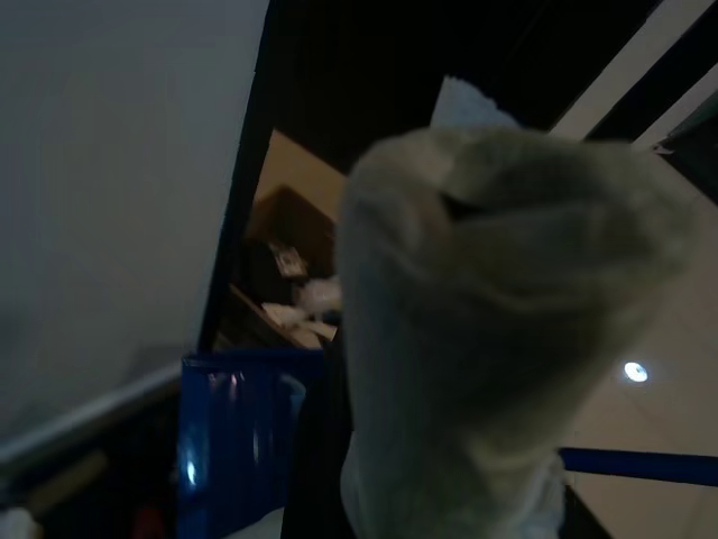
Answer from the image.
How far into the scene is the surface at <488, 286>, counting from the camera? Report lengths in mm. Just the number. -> 80
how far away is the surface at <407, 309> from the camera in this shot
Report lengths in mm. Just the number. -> 84
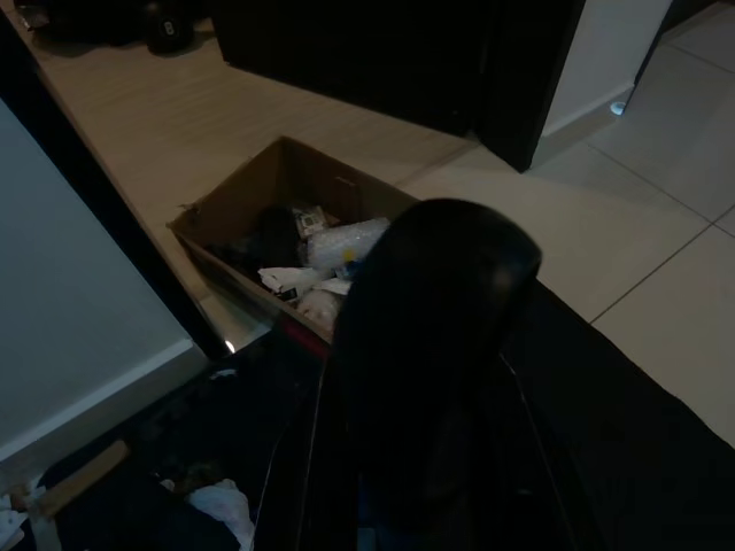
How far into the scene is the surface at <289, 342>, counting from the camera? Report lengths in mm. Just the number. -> 829
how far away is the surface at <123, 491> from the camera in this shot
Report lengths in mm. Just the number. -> 705
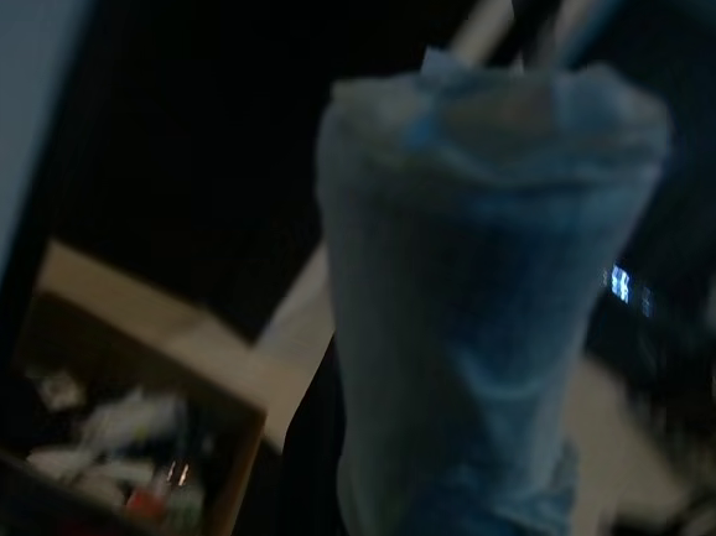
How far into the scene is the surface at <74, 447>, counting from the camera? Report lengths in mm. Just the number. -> 757
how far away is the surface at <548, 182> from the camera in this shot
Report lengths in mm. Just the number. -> 89
